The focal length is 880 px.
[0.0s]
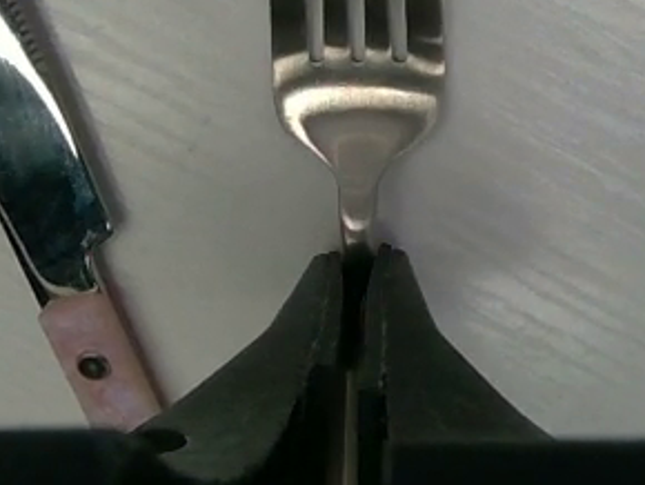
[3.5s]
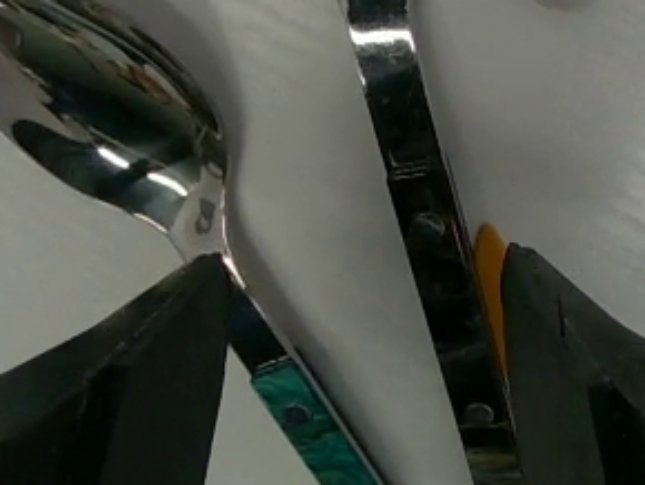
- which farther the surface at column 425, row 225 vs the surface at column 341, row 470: The surface at column 341, row 470.
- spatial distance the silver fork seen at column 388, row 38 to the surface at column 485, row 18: 0.7 inches.
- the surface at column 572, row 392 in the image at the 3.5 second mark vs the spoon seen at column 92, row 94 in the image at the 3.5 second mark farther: The spoon seen at column 92, row 94 in the image at the 3.5 second mark.
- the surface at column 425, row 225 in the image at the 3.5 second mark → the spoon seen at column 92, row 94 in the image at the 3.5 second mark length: 2.7 inches.
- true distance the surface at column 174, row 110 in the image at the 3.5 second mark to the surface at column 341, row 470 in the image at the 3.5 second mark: 3.7 inches.
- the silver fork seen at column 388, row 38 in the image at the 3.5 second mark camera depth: 6.4 inches.
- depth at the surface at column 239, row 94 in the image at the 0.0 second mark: 5.5 inches.
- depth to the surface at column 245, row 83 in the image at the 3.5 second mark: 7.0 inches.
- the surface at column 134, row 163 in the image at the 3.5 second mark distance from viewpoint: 6.6 inches.
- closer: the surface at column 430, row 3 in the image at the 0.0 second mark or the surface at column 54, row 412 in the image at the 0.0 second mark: The surface at column 430, row 3 in the image at the 0.0 second mark.
